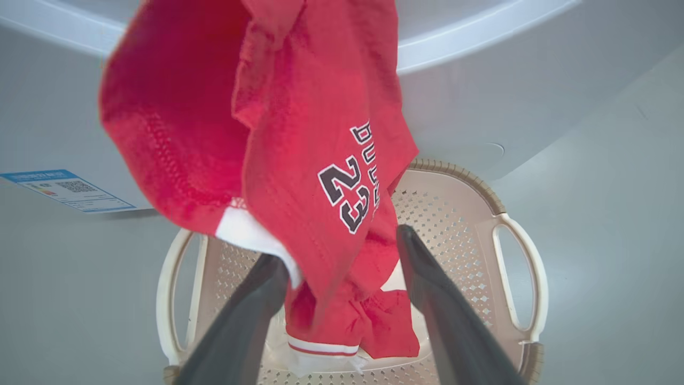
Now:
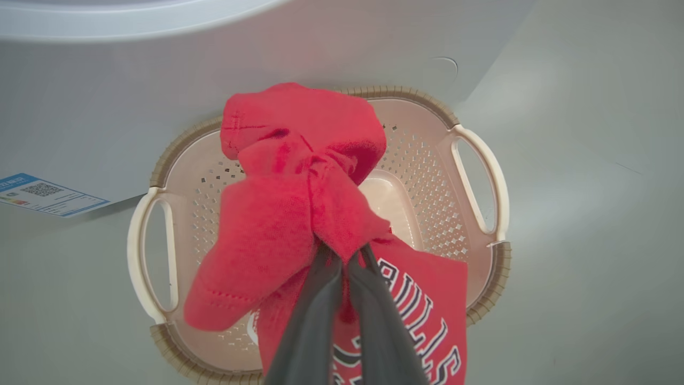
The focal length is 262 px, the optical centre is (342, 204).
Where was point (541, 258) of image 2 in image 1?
[562, 358]
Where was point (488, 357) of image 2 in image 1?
out of view
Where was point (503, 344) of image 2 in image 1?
out of view
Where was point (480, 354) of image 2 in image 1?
out of view
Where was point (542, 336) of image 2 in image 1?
out of view
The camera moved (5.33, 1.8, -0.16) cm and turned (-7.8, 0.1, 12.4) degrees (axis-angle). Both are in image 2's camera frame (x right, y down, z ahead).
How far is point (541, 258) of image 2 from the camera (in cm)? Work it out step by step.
Match in image 1: (562, 358)
Lens distortion: too large to triangulate
Depth by eye ≈ 39.0 cm
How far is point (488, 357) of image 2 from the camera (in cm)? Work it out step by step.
Match in image 1: out of view, so can't triangulate
Depth by eye ≈ 34.1 cm
